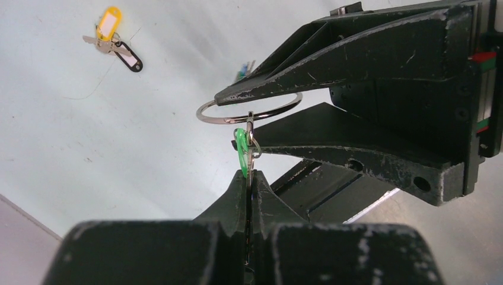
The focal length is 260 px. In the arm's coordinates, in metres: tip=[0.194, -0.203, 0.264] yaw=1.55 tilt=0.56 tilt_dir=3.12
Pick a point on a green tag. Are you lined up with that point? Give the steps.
Green tag: pixel (241, 143)
Where the gripper would land: (252, 104)
Offset right in the picture ≈ -0.004 m
Offset up in the picture ≈ 0.026 m (as if seen from straight overhead; perspective puts the point's pixel below the landing spot)
Picture right, in the arm's axes = (cos(yaw), sin(yaw)) = (cos(1.55), sin(1.55)) = (0.021, 1.000)
Picture up, in the arm's axes = (-sin(yaw), cos(yaw)) = (-1.000, 0.021)
Move = offset right * picture right + offset up * picture up = -0.004 * (0.021, 1.000) + 0.026 * (-1.000, 0.021) = (-0.026, -0.003) m
Goal = tip + move = (0.194, -0.203) + (-0.026, -0.003) = (0.168, -0.206) m
Distance to move = sqrt((-0.026)^2 + (-0.003)^2) = 0.026 m
Lined up (within 0.02 m)? 0.026 >= 0.02, so no
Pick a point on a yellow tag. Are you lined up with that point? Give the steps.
Yellow tag: pixel (110, 20)
Where the gripper would land: (252, 104)
Offset right in the picture ≈ -0.197 m
Offset up in the picture ≈ 0.119 m
Picture right, in the arm's axes = (cos(yaw), sin(yaw)) = (cos(1.55), sin(1.55)) = (0.021, 1.000)
Picture up, in the arm's axes = (-sin(yaw), cos(yaw)) = (-1.000, 0.021)
Move = offset right * picture right + offset up * picture up = -0.197 * (0.021, 1.000) + 0.119 * (-1.000, 0.021) = (-0.123, -0.195) m
Goal = tip + move = (0.194, -0.203) + (-0.123, -0.195) = (0.071, -0.398) m
Distance to move = sqrt((-0.123)^2 + (-0.195)^2) = 0.231 m
Lined up (within 0.02 m)? 0.231 >= 0.02, so no
